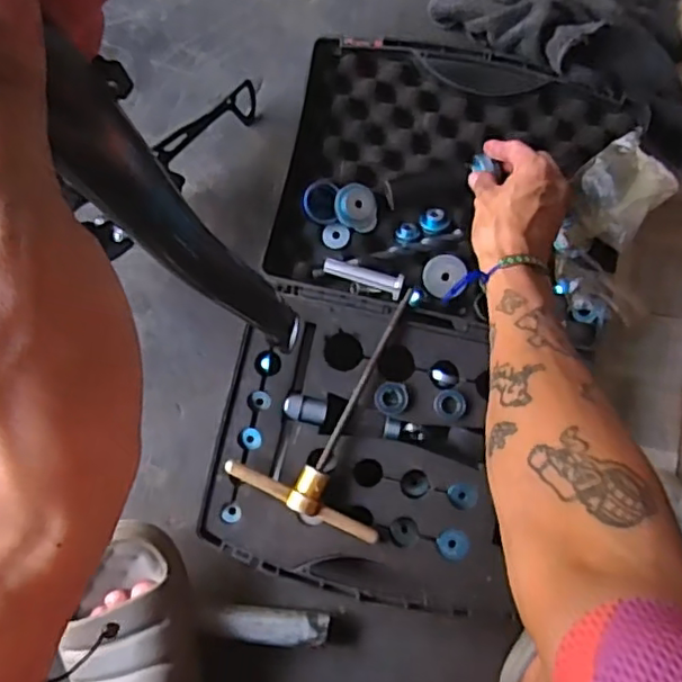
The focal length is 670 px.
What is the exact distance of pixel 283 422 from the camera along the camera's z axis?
2.096ft

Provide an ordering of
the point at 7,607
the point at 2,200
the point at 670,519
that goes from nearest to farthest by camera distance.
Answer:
the point at 2,200 < the point at 7,607 < the point at 670,519

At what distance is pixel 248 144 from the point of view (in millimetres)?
696

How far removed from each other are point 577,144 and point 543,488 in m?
0.420

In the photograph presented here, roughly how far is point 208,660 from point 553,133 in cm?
61.4

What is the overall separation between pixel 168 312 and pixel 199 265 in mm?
392

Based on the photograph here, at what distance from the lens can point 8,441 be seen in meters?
0.148

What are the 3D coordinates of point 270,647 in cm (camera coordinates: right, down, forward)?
(-6.8, 29.8, 65.0)

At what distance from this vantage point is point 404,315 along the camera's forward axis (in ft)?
2.078

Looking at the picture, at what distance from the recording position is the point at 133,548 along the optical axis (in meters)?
0.597

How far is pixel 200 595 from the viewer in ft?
2.156

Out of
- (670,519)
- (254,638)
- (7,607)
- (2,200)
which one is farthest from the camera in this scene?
(254,638)

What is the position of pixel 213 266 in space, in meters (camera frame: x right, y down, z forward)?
(-0.063, -0.037, 0.332)

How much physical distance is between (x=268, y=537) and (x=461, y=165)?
0.403 metres

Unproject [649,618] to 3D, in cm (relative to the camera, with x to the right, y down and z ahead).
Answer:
(12.4, 11.1, 26.9)

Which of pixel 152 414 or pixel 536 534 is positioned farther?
pixel 152 414

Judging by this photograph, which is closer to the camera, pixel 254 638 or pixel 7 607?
pixel 7 607

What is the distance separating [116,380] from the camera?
161 mm

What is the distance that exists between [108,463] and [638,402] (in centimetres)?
61.6

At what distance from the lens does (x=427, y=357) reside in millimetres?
638

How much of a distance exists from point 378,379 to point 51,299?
0.503 meters

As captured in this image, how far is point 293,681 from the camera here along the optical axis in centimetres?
65.4

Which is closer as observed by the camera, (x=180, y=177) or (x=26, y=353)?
(x=26, y=353)
